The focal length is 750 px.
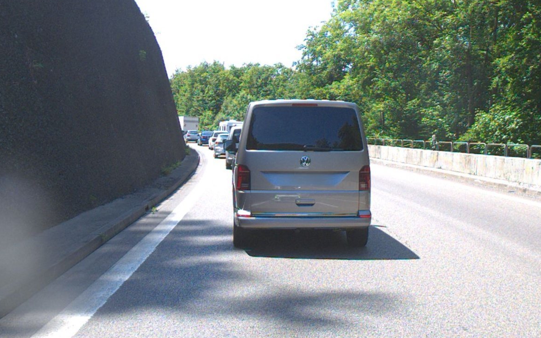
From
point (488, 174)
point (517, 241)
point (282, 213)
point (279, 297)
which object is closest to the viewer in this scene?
point (279, 297)

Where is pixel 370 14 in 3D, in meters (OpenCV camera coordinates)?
(6.77, -9.91, 49.91)

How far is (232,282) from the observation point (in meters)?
8.02

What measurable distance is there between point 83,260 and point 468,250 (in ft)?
16.7

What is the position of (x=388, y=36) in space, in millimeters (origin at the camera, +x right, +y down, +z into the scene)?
(8326, -8867, 52157)

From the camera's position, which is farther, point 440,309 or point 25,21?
point 25,21

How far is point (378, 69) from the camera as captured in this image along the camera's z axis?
6067 cm

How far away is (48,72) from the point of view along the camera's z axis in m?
12.9

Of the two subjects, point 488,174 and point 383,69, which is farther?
point 383,69

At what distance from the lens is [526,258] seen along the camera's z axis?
31.4ft

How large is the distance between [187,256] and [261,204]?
119 centimetres

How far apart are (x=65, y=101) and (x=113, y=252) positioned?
4.64 metres

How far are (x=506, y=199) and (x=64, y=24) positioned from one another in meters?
11.0

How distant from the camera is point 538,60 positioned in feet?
96.2

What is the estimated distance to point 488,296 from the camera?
7.27m

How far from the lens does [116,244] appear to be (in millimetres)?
10632

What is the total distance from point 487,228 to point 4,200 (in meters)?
7.69

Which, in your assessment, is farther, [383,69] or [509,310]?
[383,69]

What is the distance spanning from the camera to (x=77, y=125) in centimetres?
1398

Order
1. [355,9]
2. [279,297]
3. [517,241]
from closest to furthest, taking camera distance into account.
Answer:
[279,297], [517,241], [355,9]

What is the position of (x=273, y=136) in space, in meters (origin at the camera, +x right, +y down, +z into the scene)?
(0.03, -0.40, 9.48)

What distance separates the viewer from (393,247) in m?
10.2

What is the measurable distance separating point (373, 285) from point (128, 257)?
335 cm
